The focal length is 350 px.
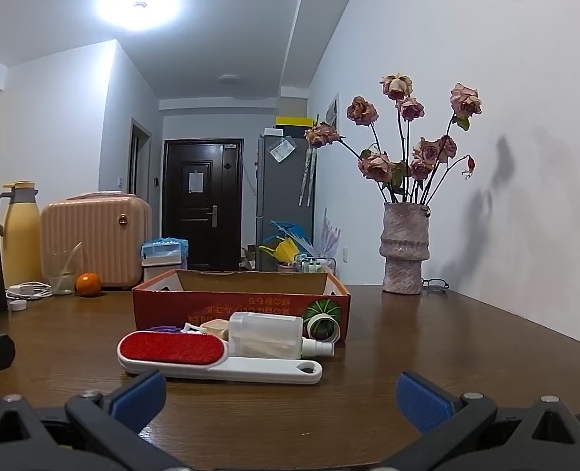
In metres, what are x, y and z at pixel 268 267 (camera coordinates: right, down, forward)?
(-0.210, 0.313, 3.505)

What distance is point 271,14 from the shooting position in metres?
2.657

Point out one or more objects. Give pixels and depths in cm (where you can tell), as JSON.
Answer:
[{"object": "box", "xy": [241, 306]}, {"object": "table", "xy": [426, 370]}, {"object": "lint brush", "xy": [186, 354], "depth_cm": 35.3}]

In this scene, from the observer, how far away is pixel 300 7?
7.625ft

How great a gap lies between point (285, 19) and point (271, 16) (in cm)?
13.1

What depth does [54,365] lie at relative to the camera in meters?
0.353

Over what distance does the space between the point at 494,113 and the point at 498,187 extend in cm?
19.9

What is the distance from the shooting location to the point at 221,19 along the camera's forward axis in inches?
106.51

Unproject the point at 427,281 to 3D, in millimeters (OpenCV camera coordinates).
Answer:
(456, 143, 1107)

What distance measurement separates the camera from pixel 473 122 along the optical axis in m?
0.885

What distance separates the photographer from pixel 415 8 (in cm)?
117.7

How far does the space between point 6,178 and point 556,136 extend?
3.926 m

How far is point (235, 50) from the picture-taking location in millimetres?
3358

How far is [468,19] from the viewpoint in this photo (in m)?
0.827

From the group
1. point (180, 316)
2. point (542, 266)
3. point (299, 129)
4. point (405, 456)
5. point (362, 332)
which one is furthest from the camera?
point (299, 129)

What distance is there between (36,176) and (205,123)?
9.289 feet

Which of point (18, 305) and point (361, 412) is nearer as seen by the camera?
point (361, 412)

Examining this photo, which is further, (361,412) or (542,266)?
(542,266)
